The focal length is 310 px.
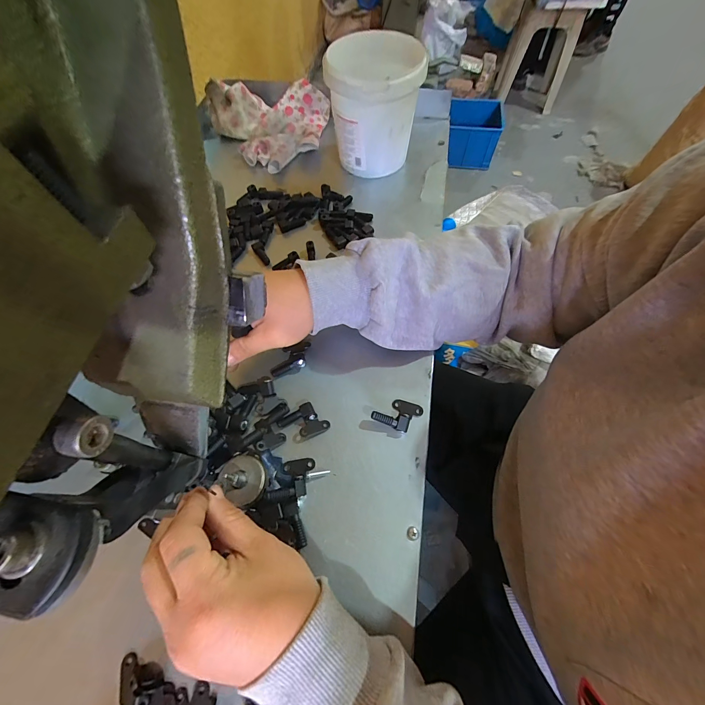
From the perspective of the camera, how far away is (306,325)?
10.52 inches

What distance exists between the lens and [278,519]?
0.838ft

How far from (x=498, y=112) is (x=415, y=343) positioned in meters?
2.127

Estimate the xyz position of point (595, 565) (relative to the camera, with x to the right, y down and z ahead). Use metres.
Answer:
(0.158, 0.138, 0.202)

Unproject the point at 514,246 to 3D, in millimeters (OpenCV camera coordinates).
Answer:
(150, -99, 290)

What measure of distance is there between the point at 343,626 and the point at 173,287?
0.206 m

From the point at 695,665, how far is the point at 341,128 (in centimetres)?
54.8

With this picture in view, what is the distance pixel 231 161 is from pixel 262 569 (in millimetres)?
541

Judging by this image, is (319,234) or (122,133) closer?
(122,133)

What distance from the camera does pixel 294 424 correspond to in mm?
297

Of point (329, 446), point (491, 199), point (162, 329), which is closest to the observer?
point (162, 329)

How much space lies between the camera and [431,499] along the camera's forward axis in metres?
0.577

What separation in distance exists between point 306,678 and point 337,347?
0.798 feet

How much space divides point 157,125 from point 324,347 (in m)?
0.250

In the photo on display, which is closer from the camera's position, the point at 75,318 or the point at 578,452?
the point at 75,318

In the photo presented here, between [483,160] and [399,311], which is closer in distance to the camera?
[399,311]

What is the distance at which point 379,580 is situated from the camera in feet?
0.803

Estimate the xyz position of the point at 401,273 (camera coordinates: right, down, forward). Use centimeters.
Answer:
(4.4, -7.0, 27.9)

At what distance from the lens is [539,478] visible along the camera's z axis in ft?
0.828

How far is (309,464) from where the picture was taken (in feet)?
0.923

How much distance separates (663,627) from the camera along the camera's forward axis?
16.9 centimetres

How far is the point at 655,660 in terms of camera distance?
0.159 metres

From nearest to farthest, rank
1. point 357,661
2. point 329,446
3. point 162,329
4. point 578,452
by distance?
point 162,329 < point 357,661 < point 578,452 < point 329,446
